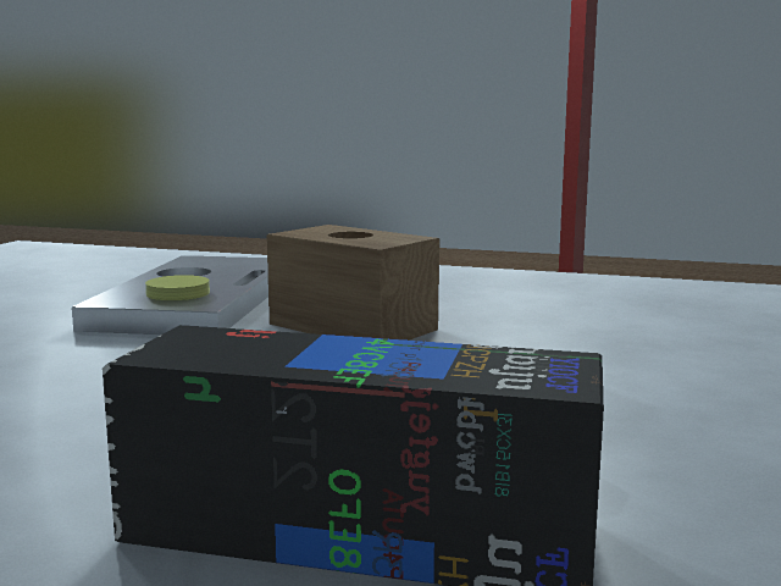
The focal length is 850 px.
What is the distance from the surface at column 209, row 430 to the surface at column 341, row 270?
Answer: 20 centimetres
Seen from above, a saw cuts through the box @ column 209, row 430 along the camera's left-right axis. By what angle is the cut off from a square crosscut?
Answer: 77 degrees
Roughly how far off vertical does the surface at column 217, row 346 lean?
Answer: 90 degrees
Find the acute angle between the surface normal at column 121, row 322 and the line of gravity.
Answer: 90 degrees
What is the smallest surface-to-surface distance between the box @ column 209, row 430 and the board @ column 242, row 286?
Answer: 16 centimetres
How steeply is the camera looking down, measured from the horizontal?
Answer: 13 degrees
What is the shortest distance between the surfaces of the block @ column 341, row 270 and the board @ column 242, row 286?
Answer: 2 centimetres
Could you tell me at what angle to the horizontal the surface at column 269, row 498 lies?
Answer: 90 degrees
